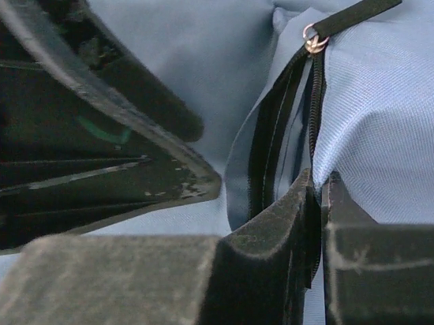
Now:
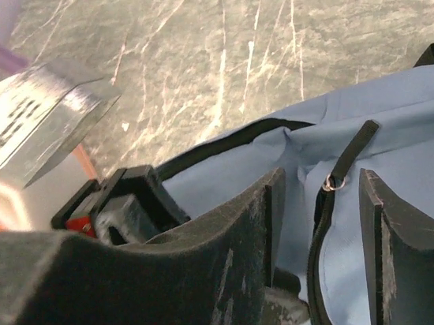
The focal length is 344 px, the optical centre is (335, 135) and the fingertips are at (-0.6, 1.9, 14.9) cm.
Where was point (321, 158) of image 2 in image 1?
[312, 5]
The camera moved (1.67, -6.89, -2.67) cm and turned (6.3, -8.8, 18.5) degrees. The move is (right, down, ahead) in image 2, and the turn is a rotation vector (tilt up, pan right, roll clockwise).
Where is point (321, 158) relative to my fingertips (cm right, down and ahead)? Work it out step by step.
Same point in image 1: (312, 5)
Lens distortion: small
Corrected for the turn = (312, 5) rotated by (-6.3, 8.8, -18.5) degrees = (331, 52)
Parallax in y = 52 - 158 = -106 px
Pixels from centre = 52 - 135 = -83 px
Depth = (focal length · move down - pixels from centre · move ahead) / parallax = (344 · (-6.89) - (-83) · (-2.67)) / (-106) = (-2370.16 - 221.61) / (-106) = -2591.77 / (-106) = 24.5 cm
Right of the camera = (x - centre x) · depth / focal length = (321 - 335) · 24.5 / 344 = -1.0 cm
Down from the camera = (y - centre y) · depth / focal length = (158 - 135) · 24.5 / 344 = 1.6 cm
Offset = (right, down, depth) - fingertips = (-1.0, 1.6, 24.5) - (-0.6, 1.9, 14.9) = (-0.4, -0.3, 9.6) cm
Would closing now pinch that exact spot? no
